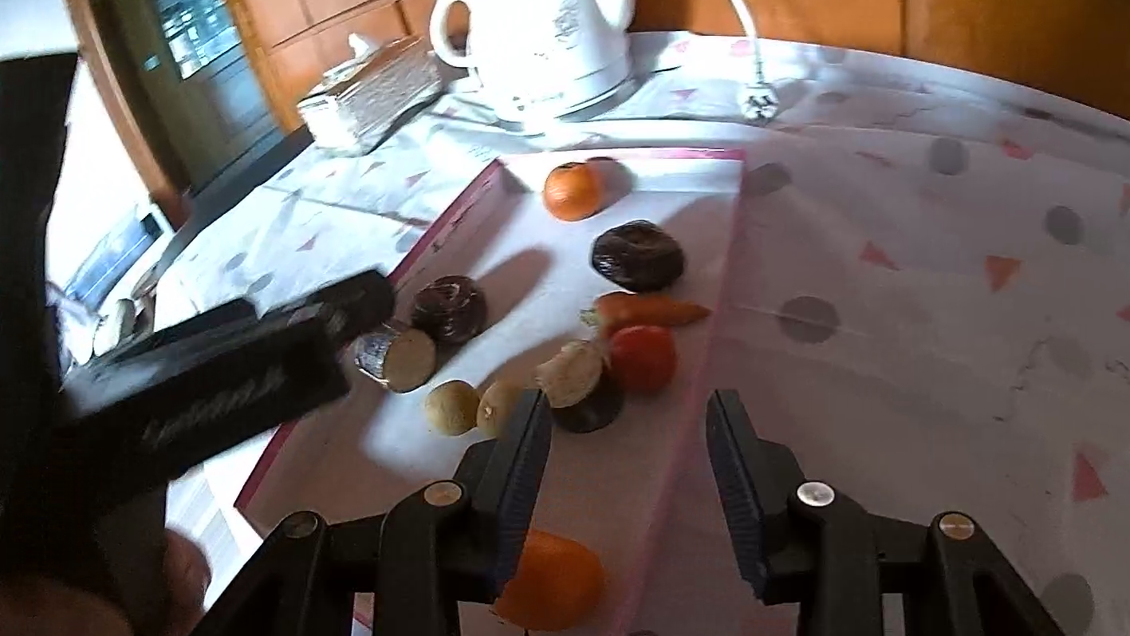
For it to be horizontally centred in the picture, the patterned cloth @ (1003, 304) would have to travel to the left.
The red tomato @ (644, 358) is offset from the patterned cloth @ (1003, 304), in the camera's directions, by 19.5cm left, 1.8cm down and 0.7cm back.
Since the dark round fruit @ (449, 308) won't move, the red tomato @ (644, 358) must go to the left in the image to meet it.
